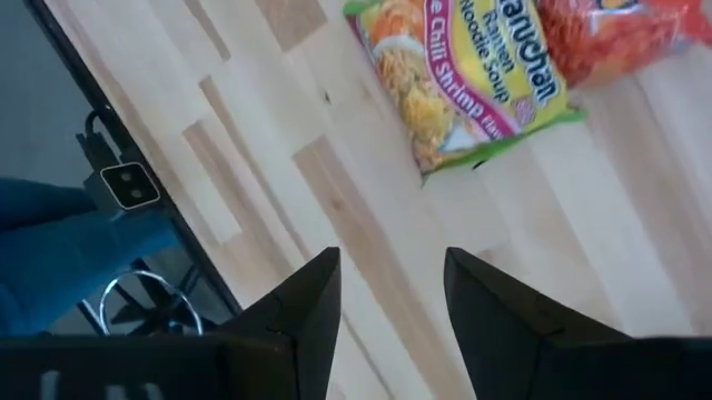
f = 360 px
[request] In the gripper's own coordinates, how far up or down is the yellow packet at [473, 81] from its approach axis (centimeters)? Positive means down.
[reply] -4.7
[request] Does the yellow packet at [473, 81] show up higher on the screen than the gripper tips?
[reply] yes
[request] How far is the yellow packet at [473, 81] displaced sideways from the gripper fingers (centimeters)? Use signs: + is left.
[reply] -6.1
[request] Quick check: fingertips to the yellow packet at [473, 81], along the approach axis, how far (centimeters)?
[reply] 14.2
